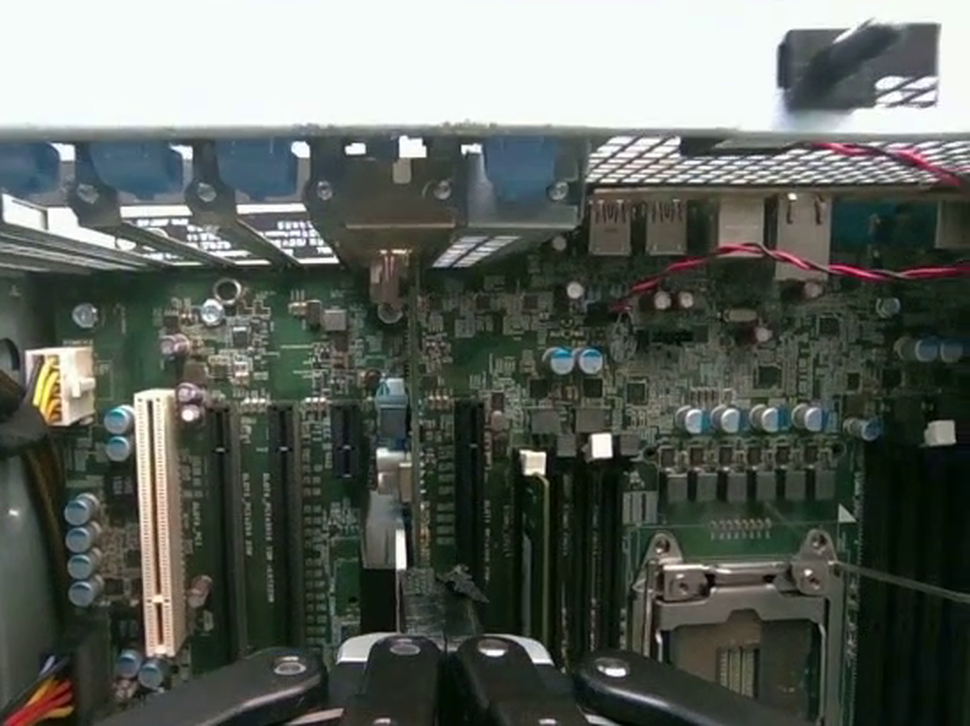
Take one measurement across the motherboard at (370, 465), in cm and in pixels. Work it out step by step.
Physical size ~ 27.2 cm
Opposite edges: (68, 465), (863, 465)
Size in the image = 863 - 68 = 795 px
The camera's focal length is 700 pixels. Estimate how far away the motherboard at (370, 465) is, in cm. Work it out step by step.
Depth = focal length * physical size / size in the image = 700 * 27.2 / 795 = 23.9 cm
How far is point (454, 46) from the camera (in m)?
0.08
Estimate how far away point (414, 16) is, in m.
0.08
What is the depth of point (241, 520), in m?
0.23
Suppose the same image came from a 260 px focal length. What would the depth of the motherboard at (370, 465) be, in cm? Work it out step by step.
Depth = focal length * physical size / size in the image = 260 * 27.2 / 795 = 8.9 cm
